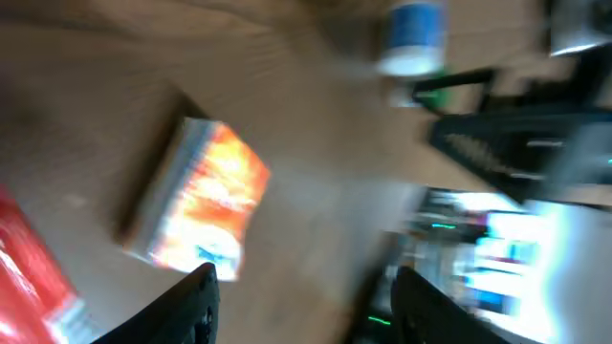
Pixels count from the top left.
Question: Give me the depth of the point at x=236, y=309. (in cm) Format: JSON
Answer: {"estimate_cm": 21.1}

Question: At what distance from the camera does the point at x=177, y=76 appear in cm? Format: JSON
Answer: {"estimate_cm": 15.9}

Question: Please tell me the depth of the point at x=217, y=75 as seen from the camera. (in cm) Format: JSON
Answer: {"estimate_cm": 18.2}

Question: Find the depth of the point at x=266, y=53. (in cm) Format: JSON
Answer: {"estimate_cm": 21.9}

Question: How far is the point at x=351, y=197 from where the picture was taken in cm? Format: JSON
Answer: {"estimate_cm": 37.5}

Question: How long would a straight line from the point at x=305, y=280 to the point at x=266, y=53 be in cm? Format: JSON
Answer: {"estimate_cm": 20.2}

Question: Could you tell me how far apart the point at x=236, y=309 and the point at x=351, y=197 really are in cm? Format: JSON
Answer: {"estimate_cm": 20.2}

